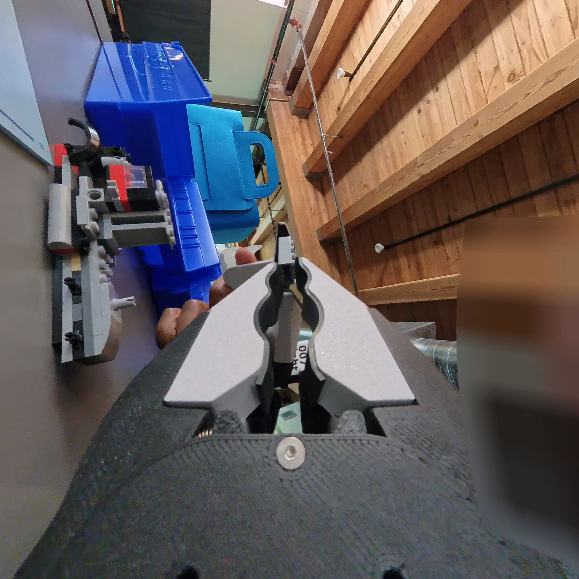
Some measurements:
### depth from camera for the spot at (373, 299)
3.34 m.

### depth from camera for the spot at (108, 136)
0.22 m.

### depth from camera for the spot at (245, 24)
3.43 m.

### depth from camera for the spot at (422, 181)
2.52 m.

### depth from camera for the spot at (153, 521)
0.04 m.

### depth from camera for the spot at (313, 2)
3.38 m.

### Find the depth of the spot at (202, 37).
3.39 m.

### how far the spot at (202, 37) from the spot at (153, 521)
5.02 m.

